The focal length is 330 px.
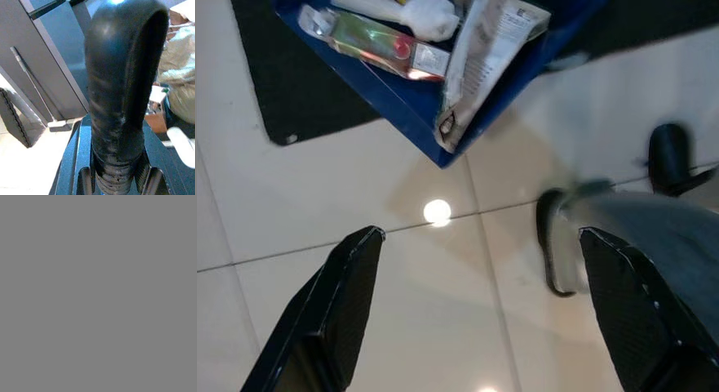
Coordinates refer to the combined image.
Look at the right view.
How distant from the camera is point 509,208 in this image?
2.107 feet

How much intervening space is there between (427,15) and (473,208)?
1.150 ft

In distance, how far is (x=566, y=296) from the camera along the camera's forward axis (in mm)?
643

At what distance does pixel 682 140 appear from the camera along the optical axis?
0.583 metres

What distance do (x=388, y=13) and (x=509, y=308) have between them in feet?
1.821

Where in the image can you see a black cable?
(548, 245)

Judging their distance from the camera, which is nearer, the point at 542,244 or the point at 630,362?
the point at 630,362

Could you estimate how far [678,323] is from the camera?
0.222ft

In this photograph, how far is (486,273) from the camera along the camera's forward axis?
0.663 metres

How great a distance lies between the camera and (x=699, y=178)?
0.575m

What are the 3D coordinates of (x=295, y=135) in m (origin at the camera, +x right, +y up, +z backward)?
(-0.345, 0.127, -0.690)

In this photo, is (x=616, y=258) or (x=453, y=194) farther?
(x=453, y=194)

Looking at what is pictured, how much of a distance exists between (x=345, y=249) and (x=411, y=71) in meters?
0.399

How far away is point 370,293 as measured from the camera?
102mm

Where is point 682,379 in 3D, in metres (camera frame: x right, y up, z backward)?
(0.046, -0.038, -0.068)

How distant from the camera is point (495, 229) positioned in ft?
2.137

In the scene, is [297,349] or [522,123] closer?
[297,349]

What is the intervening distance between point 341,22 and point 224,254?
0.623 metres
